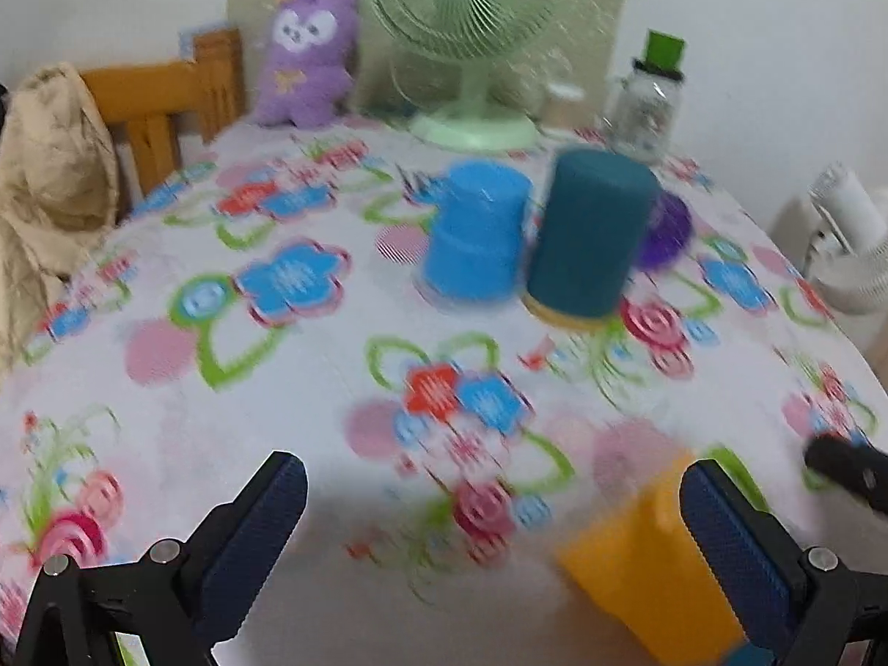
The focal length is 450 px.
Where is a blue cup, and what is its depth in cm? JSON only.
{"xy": [478, 237], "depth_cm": 26.6}
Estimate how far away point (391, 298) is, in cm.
29.7
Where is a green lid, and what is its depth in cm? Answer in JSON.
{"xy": [664, 50], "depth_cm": 47.3}
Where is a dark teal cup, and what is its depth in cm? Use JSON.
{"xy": [588, 248], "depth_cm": 25.5}
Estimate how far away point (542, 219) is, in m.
0.268
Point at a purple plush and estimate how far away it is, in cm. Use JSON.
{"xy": [309, 57], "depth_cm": 48.1}
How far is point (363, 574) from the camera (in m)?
0.164
